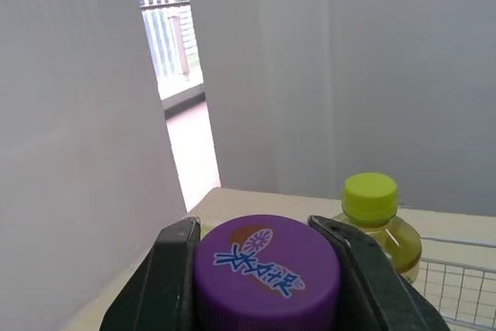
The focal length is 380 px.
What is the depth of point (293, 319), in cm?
6.6
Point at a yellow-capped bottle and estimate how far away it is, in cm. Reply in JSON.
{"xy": [370, 192], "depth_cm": 21.9}
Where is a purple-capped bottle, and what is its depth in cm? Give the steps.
Pixel: (266, 272)
Endpoints: (197, 319), (334, 316)
Span in the image = √((334 − 197)² + (319 − 316)²) = 137 px
Actual span ≈ 2.6 cm
Distance = focal length × actual span / span in the image = 380 × 2.6 / 137 = 7.2 cm
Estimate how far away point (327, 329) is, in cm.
7.2
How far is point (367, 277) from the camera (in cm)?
6.8
